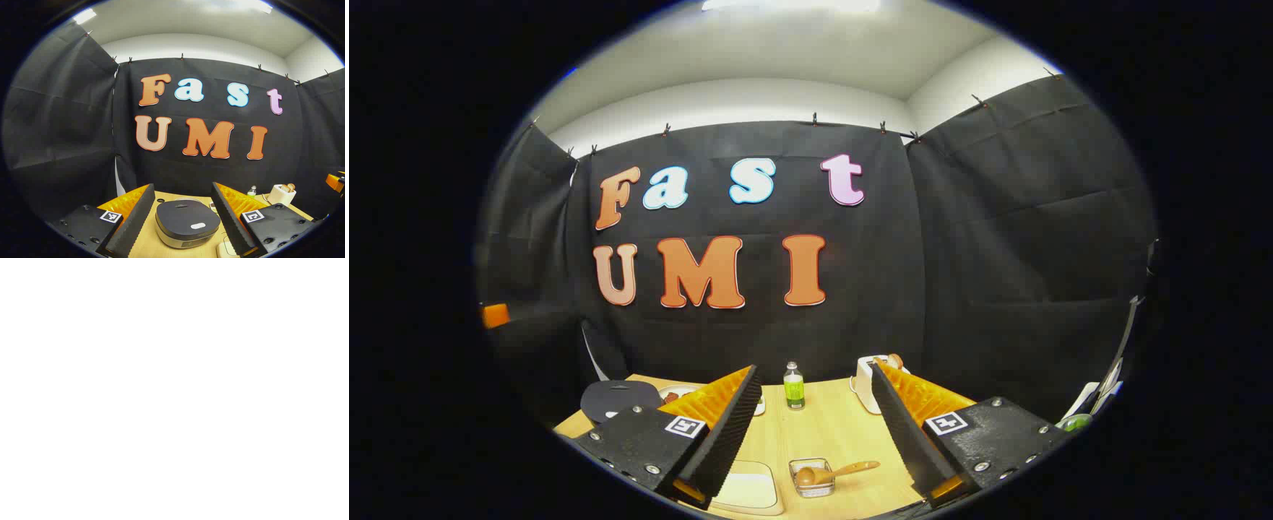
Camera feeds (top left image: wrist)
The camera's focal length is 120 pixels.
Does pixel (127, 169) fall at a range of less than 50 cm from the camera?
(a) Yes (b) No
b
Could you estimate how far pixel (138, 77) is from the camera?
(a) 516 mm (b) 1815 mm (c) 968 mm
c
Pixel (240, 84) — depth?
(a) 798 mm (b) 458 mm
a
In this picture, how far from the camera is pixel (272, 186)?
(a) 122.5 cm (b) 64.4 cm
b
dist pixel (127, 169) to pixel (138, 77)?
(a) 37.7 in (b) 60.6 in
a
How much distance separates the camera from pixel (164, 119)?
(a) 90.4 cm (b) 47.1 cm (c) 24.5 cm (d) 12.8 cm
a
